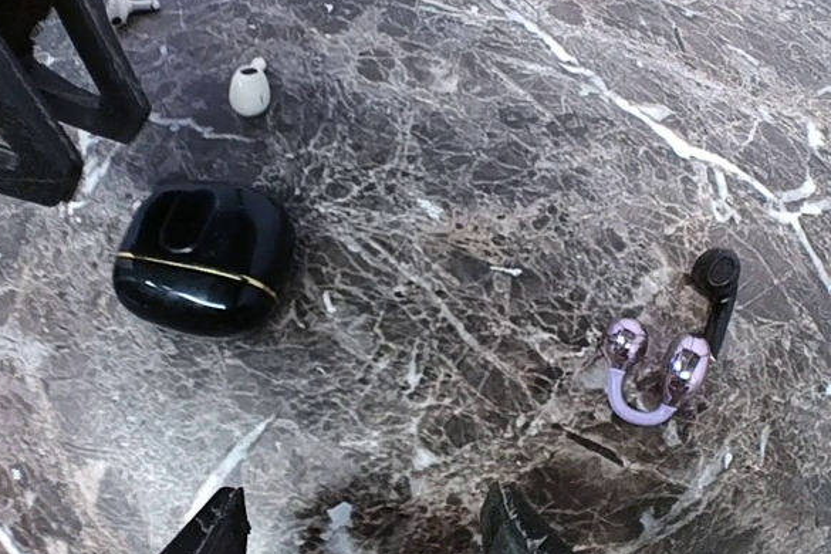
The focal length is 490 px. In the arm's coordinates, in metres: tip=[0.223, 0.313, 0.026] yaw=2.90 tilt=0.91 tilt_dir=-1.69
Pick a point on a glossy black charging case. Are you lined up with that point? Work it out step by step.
Glossy black charging case: at (208, 249)
Spot straight below the gripper: (376, 509)
Offset right in the picture: about -0.040 m
Offset up in the picture: about 0.062 m
Picture right, in the arm's axes = (cos(yaw), sin(yaw)) = (cos(2.90), sin(2.90)) = (-0.971, 0.239)
Picture up, in the arm's axes = (-sin(yaw), cos(yaw)) = (-0.239, -0.971)
Move = offset right * picture right + offset up * picture up = -0.040 * (-0.971, 0.239) + 0.062 * (-0.239, -0.971) = (0.024, -0.070) m
Goal = tip + move = (0.223, 0.313) + (0.024, -0.070) = (0.247, 0.243) m
Distance to move = sqrt(0.024^2 + (-0.070)^2) = 0.074 m
Lined up (within 0.02 m)? 0.074 >= 0.02, so no
